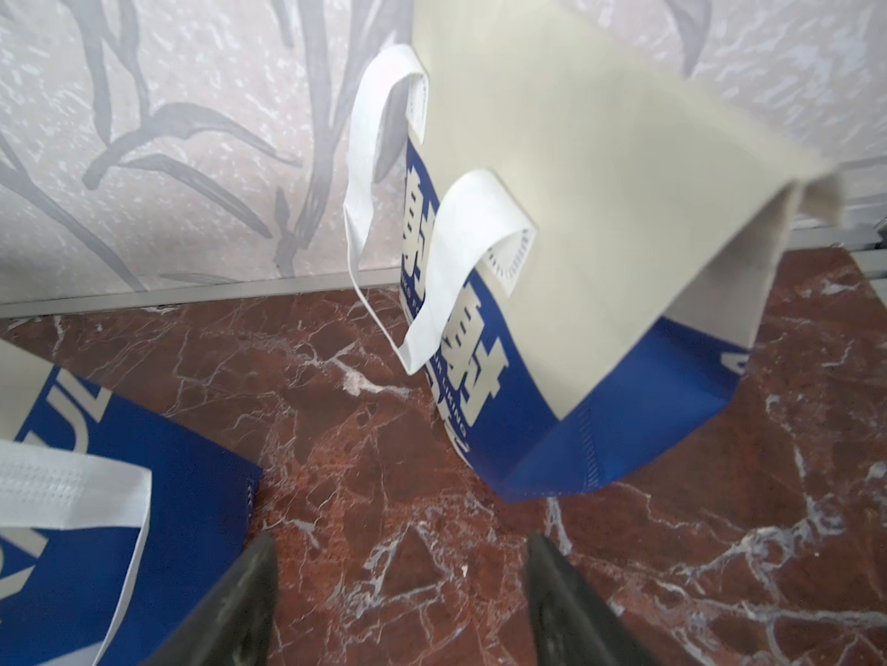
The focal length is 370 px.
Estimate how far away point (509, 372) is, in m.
0.139
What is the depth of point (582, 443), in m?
0.189
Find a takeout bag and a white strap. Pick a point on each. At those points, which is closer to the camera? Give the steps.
Takeout bag: at (605, 200), depth ~ 8.3 cm
White strap: at (483, 218), depth ~ 11.2 cm
Comparison: 8.3 < 11.2
Closer to the camera: takeout bag
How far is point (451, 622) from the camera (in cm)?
25.2
